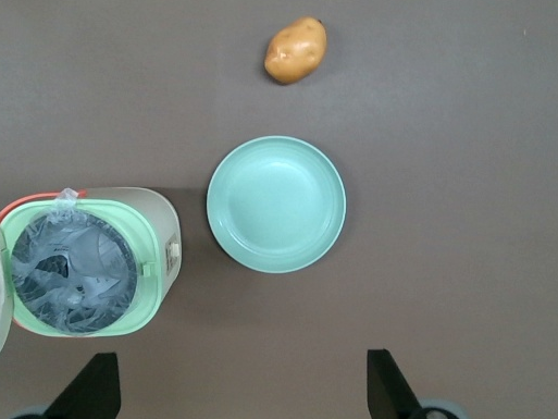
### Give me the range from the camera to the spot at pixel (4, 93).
Looks like 59.6cm.

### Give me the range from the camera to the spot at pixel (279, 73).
Looks like 55.8cm.

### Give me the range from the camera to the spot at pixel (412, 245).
Looks like 63.7cm.

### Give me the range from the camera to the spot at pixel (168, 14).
Looks like 57.7cm.

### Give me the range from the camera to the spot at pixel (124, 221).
Looks like 45.1cm.

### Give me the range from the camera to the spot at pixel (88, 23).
Looks like 57.9cm.

